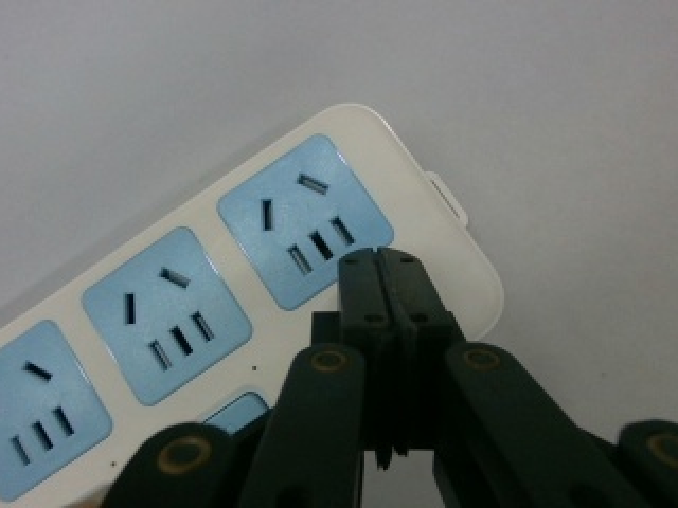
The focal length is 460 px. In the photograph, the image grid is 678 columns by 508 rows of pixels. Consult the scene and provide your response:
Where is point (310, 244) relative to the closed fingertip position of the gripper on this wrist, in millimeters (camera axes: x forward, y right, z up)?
(3, -17, 9)

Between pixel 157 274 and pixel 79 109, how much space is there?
79 millimetres

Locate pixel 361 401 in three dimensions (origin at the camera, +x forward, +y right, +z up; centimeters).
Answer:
(6.3, 0.3, -2.0)

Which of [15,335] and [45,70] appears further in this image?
[45,70]

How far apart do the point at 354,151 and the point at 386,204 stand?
16 mm

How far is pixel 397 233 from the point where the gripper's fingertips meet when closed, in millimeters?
13

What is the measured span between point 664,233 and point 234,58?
5.86 inches

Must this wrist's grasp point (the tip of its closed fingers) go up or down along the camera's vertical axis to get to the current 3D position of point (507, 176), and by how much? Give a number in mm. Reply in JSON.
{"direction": "up", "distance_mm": 31}

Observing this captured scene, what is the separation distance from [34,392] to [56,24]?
12.6 cm

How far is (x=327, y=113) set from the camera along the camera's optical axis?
12.0 cm

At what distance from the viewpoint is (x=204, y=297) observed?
0.115m

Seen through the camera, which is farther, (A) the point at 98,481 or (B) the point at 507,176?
(B) the point at 507,176

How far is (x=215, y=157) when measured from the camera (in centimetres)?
15.0

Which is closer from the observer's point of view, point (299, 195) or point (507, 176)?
point (299, 195)

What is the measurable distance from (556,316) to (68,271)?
0.154 metres

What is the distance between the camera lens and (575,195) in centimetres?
14.3

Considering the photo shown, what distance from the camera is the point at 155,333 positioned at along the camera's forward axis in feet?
0.375

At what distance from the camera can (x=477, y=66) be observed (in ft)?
0.491

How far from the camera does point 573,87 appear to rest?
5.80 inches

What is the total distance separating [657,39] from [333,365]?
6.16 inches

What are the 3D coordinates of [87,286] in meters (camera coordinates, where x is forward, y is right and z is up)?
(0.117, -0.065, -0.008)

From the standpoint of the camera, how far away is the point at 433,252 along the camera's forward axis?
0.375 feet

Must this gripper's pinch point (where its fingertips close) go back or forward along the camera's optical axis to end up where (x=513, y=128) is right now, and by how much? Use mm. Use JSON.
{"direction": "forward", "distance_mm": 34}

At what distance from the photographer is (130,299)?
0.116 m

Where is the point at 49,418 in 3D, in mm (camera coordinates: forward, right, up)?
(113, -72, -41)
